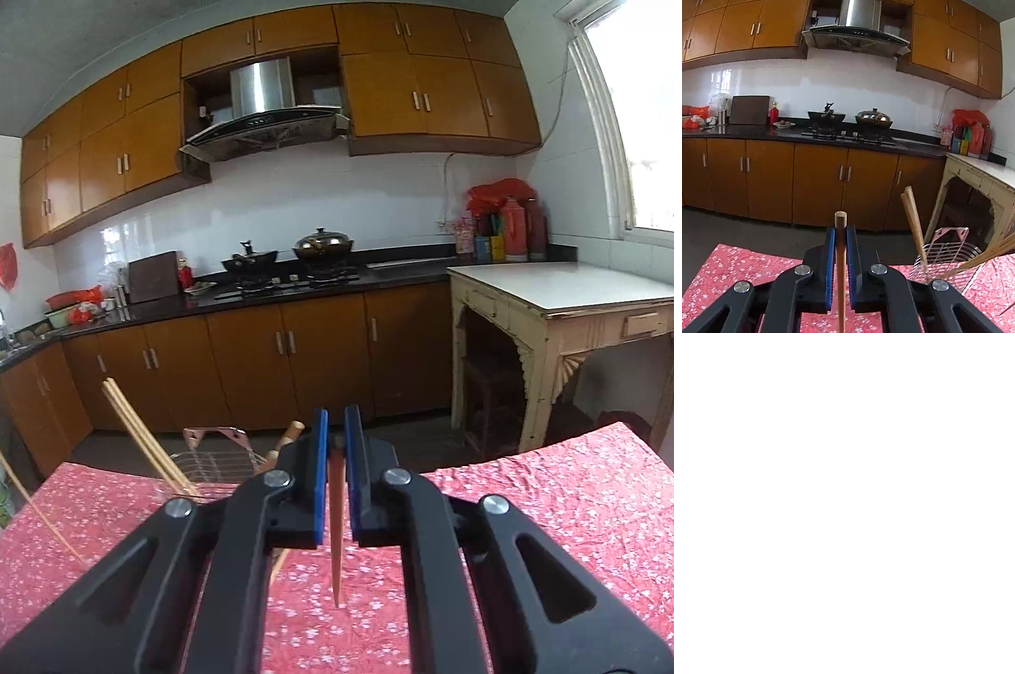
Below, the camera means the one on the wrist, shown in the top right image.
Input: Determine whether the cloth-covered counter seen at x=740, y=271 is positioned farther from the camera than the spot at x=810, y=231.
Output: no
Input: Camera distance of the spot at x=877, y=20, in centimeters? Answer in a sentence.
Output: The camera is separated from the spot at x=877, y=20 by 134.2 cm.
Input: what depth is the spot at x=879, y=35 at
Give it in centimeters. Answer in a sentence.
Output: The camera sees the spot at x=879, y=35 at a depth of 125.8 cm.
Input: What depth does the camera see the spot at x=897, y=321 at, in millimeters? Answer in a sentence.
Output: The range from the camera to the spot at x=897, y=321 is 47 mm.
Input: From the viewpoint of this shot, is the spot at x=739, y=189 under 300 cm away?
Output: yes
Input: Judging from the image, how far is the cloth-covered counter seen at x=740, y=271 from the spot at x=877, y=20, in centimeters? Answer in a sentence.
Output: Measured in 3D, the distance from the cloth-covered counter seen at x=740, y=271 to the spot at x=877, y=20 is 185.3 cm.
